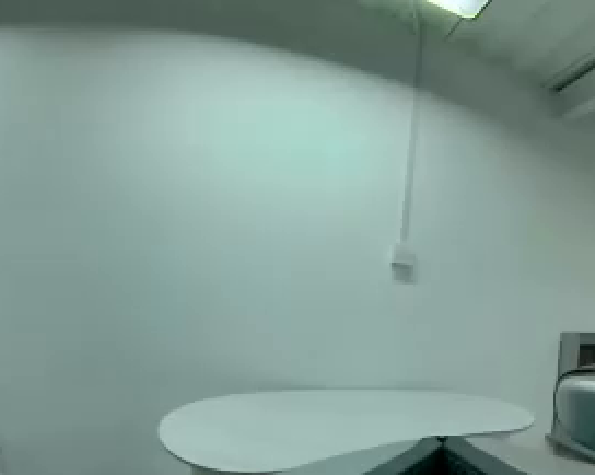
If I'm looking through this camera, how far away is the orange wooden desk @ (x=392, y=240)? Not visible
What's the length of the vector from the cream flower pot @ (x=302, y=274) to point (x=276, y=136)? Not visible
